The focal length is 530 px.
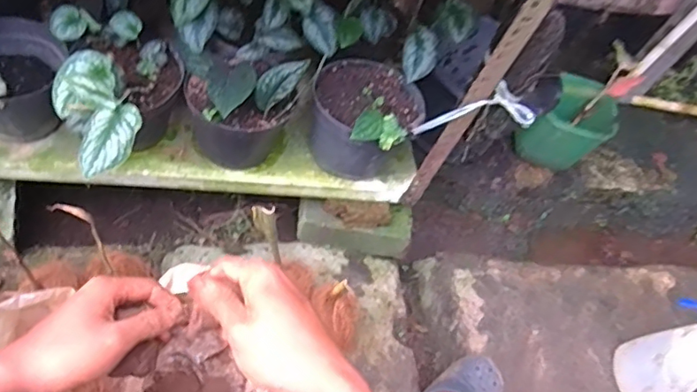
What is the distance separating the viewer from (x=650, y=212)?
141.3 centimetres

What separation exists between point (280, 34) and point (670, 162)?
3.542 feet

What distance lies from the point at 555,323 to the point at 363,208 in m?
0.440

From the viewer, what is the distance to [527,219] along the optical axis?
1.356m

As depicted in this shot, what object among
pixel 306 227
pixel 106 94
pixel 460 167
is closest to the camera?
pixel 106 94

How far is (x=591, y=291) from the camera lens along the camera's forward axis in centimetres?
113.9

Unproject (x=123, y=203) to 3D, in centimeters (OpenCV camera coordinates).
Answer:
(-48.4, 1.7, 107.9)

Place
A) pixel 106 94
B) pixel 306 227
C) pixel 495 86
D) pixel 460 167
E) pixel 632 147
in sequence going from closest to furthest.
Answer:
pixel 106 94
pixel 495 86
pixel 306 227
pixel 460 167
pixel 632 147

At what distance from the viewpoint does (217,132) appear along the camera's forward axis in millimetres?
797

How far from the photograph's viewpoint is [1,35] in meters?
0.768

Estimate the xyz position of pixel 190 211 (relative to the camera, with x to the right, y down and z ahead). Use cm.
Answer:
(-34.9, 3.6, 112.2)

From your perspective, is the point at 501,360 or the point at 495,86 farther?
the point at 501,360

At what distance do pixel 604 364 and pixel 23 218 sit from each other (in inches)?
45.19

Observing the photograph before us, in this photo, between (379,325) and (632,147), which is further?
(632,147)

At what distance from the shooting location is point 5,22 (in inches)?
30.31

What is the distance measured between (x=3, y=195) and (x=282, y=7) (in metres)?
0.565

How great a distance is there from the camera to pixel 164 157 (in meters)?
0.861

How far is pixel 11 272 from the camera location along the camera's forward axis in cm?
80.9

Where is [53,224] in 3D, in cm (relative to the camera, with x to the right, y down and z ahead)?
(-59.6, 5.7, 99.3)

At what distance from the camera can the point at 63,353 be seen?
1.143 feet

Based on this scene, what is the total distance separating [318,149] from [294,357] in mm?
548

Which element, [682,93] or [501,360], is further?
[682,93]

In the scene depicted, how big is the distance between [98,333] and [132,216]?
0.778 meters
